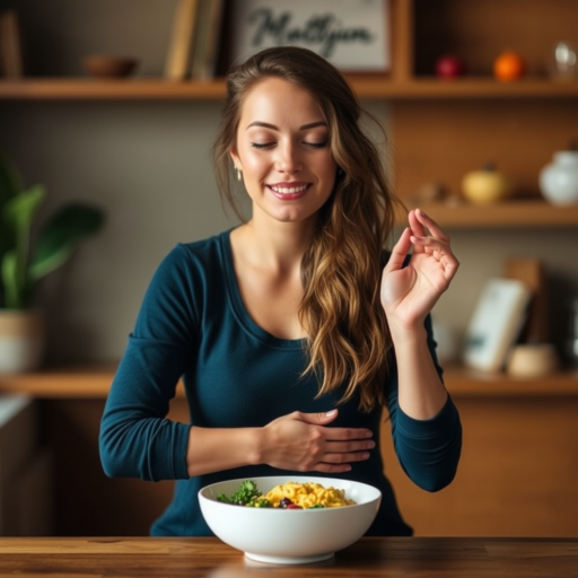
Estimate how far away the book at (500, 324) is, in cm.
316.4
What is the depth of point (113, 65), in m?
3.080
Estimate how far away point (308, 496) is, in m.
1.389
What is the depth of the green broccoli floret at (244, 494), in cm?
139.6
